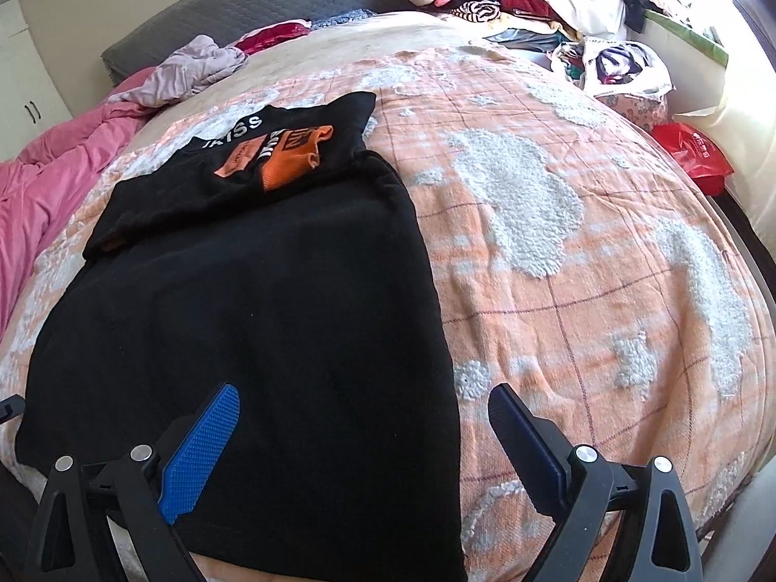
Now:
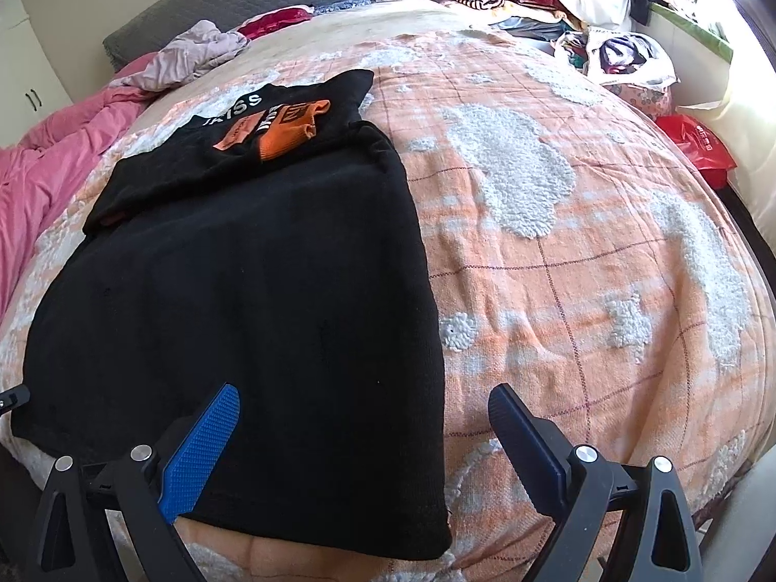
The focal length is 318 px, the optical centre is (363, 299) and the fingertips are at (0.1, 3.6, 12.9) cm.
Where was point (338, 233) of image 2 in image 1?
[348, 276]
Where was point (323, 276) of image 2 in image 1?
[334, 322]
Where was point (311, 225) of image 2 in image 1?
[320, 267]
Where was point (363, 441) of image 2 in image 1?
[380, 488]
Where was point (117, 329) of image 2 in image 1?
[123, 364]
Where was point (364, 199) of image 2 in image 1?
[373, 239]
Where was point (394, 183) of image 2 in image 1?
[404, 222]
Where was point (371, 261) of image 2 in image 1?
[383, 308]
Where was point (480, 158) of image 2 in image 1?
[488, 191]
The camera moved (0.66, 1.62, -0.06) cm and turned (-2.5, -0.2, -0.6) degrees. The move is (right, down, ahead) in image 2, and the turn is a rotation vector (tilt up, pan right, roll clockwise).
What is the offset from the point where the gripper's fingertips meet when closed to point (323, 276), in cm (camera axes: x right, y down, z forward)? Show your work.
In image 1: (334, 322)
Lens distortion: small
Without the rotation = (334, 322) rotated by (2.5, 0.2, 0.6) degrees = (335, 308)
Shift in y = 308 - 276 = 32 px
Pixels from centre = 308 - 299 = 9 px
Depth = (focal length * move down - pixels from centre * move ahead) / shift = (318 * 1.62 - 9 * (-0.06)) / 32 = (515.16 - (-0.54)) / 32 = 515.7 / 32 = 16.1 cm
Right of the camera = (x - centre x) * depth / focal length = (323 - 363) * 16.1 / 318 = -2.0 cm
Down from the camera = (y - centre y) * depth / focal length = (276 - 299) * 16.1 / 318 = -1.2 cm
From the fingertips = (right, down, depth) - fingertips = (-2.0, -1.2, 16.1) - (0.1, 3.6, 12.9) = (-2.1, -4.8, 3.2) cm
Between the fingers? no
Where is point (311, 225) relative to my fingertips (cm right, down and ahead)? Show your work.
In image 1: (320, 267)
Lens distortion: too large to triangulate
Depth by eye ~ 17.5 cm
Right of the camera ~ -3.0 cm
Down from the camera ~ -4.2 cm
From the fingertips = (right, down, depth) - fingertips = (-3.0, -4.2, 17.5) - (0.1, 3.6, 12.9) = (-3.1, -7.8, 4.6) cm
Between the fingers? no
